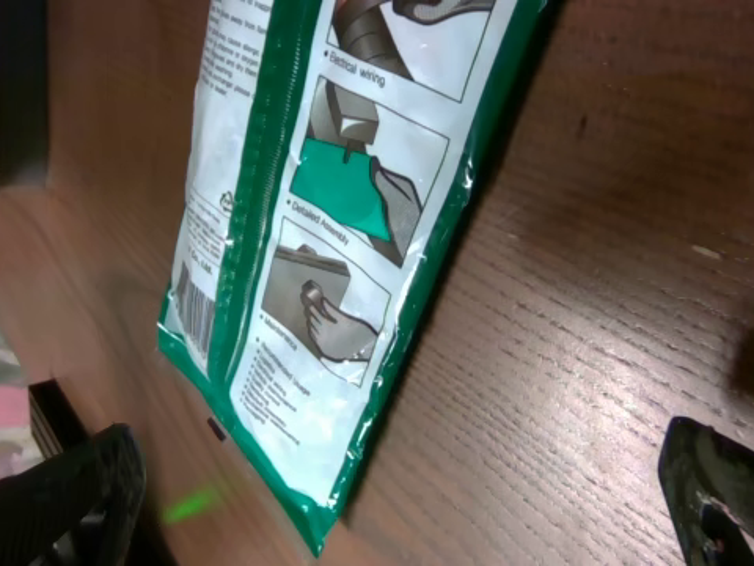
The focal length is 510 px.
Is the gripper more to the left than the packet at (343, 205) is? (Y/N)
N

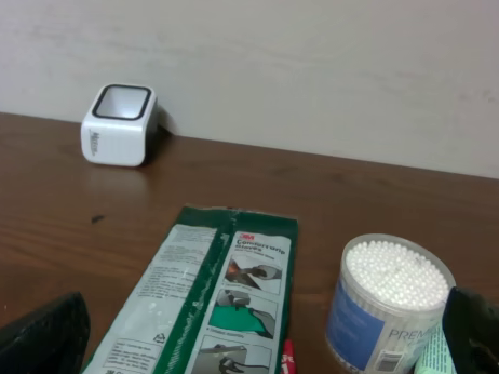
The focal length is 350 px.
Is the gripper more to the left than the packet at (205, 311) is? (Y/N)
N

